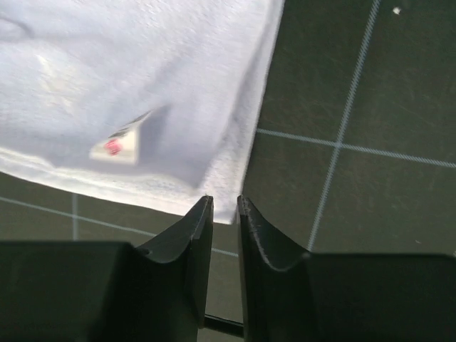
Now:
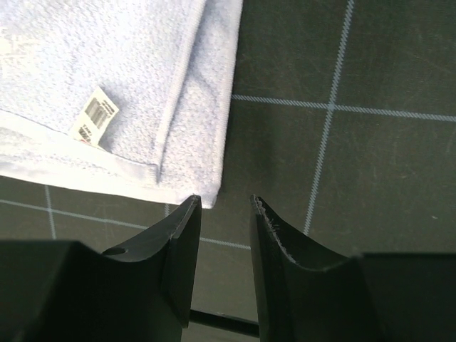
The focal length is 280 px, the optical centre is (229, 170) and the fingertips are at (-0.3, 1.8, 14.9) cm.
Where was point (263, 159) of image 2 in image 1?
[277, 184]
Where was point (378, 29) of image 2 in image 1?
[380, 87]
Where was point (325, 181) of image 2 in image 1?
[329, 206]
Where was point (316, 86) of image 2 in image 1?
[327, 127]
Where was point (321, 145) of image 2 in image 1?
[327, 176]
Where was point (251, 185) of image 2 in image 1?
[265, 206]
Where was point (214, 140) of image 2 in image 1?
[237, 165]
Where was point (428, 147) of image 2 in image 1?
[415, 184]
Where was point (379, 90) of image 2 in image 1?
[378, 135]
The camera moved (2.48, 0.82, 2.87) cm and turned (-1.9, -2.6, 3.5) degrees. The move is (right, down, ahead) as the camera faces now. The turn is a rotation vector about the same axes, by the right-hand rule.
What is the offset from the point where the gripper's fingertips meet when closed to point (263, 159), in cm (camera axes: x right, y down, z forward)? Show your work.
Match in image 1: (277, 184)
Lens distortion: small
Corrected for the turn = (277, 184) rotated by (1.9, 2.6, -3.5) degrees = (291, 171)
Parallax in x = 291 - 263 = 28 px
Pixels from centre = 291 - 229 = 62 px
Depth = (focal length * move right - pixels from centre * move ahead) / parallax = (280 * 2.48 - 62 * 2.87) / 28 = (694.4 - 177.94) / 28 = 516.46 / 28 = 18.4 cm
Right of the camera = (x - centre x) * depth / focal length = (263 - 229) * 18.4 / 280 = 2.2 cm
Down from the camera = (y - centre y) * depth / focal length = (159 - 170) * 18.4 / 280 = -0.7 cm
From the fingertips = (right, down, depth) - fingertips = (2.2, -0.7, 18.4) - (-0.3, 1.8, 14.9) = (2.5, -2.5, 3.5) cm
Is that point where the fingertips would close? no
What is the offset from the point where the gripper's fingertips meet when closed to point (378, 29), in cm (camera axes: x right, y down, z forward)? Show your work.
Match in image 1: (380, 87)
Lens distortion: small
Corrected for the turn = (380, 87) rotated by (1.9, 2.6, -3.5) degrees = (393, 65)
Parallax in y = 65 - 29 = 36 px
Pixels from centre = 65 - 170 = -105 px
Depth = (focal length * move down - pixels from centre * move ahead) / parallax = (280 * 0.82 - (-105) * 2.87) / 36 = (229.6 - (-301.35)) / 36 = 530.95 / 36 = 14.7 cm
Right of the camera ≈ 7.9 cm
Down from the camera ≈ -7.5 cm
From the fingertips = (right, down, depth) - fingertips = (7.9, -7.5, 14.7) - (-0.3, 1.8, 14.9) = (8.2, -9.3, -0.2) cm
Is that point where the fingertips would close? no
